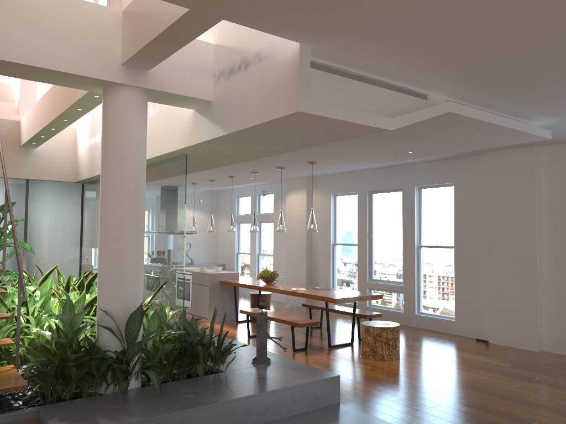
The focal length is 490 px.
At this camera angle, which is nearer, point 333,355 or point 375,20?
point 375,20

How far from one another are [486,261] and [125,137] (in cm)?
557

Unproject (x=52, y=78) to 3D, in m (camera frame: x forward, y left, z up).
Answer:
(3.45, 1.62, 0.94)

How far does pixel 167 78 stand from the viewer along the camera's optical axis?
12.4 feet

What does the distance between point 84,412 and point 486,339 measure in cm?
583

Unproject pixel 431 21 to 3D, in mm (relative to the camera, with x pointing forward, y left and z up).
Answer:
(2788, -844, 1086)

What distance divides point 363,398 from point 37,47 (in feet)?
12.6

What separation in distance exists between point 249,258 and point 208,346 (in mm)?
8460

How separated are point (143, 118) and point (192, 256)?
9500 millimetres

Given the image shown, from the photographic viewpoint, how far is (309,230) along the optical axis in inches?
267

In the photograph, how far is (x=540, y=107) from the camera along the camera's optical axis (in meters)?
4.62

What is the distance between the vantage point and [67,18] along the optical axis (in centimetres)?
334

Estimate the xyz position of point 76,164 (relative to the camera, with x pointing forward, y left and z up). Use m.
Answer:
(7.35, 3.10, 0.72)

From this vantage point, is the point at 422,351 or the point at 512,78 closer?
the point at 512,78

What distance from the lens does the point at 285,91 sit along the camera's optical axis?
322cm

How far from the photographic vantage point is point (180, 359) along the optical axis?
3784 mm

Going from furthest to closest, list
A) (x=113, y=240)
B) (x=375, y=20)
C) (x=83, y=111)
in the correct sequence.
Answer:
(x=83, y=111)
(x=113, y=240)
(x=375, y=20)

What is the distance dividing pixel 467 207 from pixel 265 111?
16.3 feet

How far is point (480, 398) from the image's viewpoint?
450cm

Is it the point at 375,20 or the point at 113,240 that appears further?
the point at 113,240

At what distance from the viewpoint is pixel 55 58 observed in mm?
3290

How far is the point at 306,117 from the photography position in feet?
10.7

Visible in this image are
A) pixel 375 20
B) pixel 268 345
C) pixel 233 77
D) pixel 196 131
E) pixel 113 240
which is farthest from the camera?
pixel 268 345
